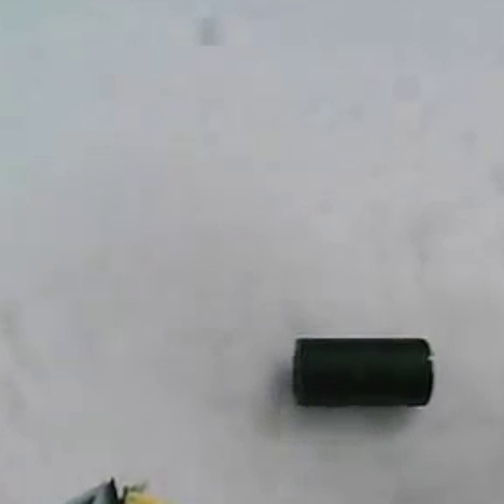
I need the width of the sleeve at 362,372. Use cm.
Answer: Approx. 1.9 centimetres
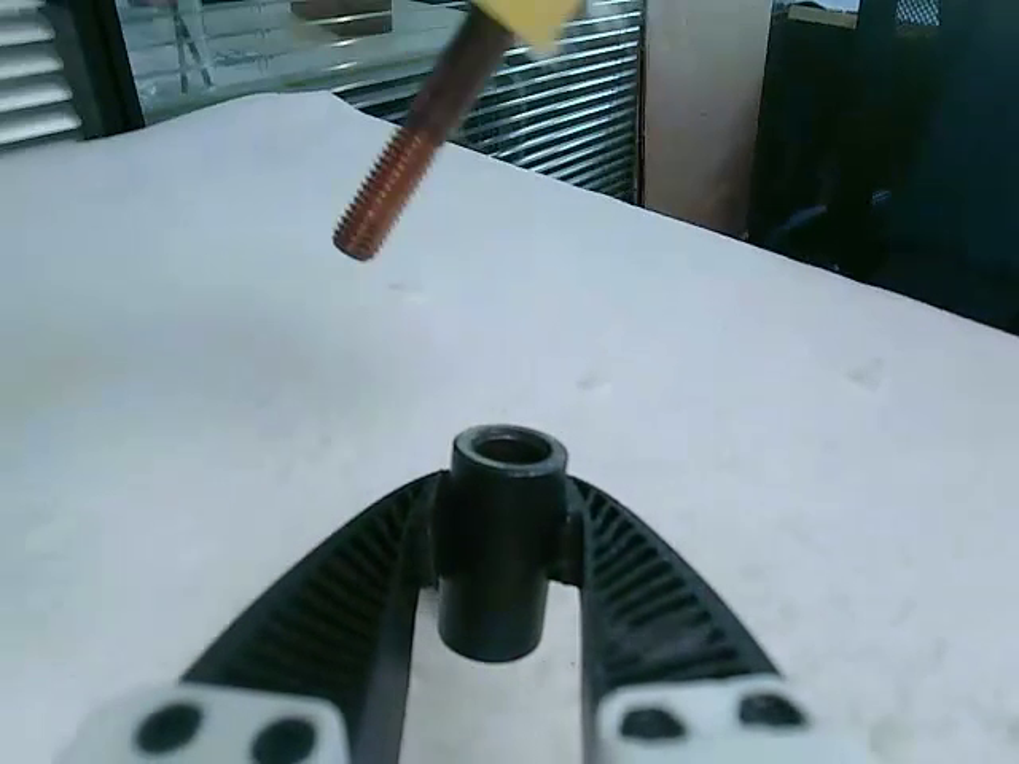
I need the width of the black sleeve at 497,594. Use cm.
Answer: Approx. 2.2 centimetres
